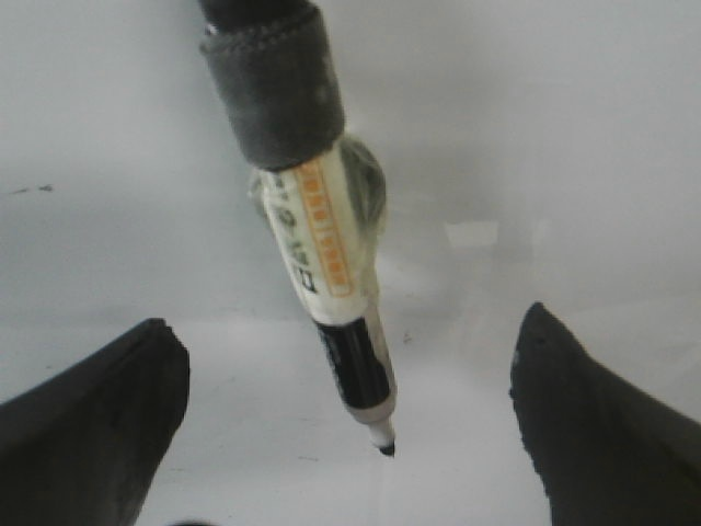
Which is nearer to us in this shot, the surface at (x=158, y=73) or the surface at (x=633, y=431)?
The surface at (x=633, y=431) is in front.

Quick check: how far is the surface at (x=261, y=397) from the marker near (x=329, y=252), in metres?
Approximately 0.093 m.

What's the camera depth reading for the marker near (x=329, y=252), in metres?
It's roughly 0.104 m from the lens.

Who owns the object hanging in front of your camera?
Can't tell from the photo.

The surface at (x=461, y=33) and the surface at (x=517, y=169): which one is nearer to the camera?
Should be the surface at (x=461, y=33).

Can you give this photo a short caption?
Taped marker above a pale, smudged surface

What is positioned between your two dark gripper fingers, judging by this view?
A marker or pen

